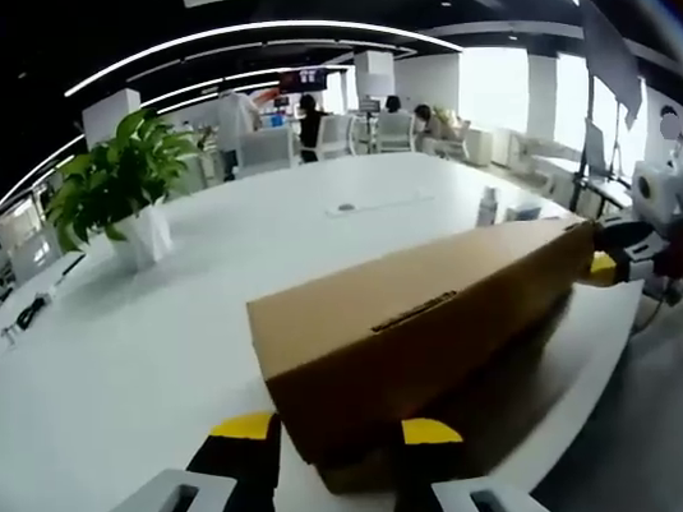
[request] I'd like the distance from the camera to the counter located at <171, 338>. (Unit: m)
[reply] Roughly 0.306 m from the viewpoint.
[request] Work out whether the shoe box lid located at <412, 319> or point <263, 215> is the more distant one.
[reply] My answer is point <263, 215>.
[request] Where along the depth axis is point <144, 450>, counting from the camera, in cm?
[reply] The depth is 16.6 cm.
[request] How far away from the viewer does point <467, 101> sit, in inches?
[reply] Approximately 167.4 in.
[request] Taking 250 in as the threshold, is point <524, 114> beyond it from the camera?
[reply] no
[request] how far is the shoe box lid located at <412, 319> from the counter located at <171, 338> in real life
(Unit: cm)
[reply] Around 34.8 cm.
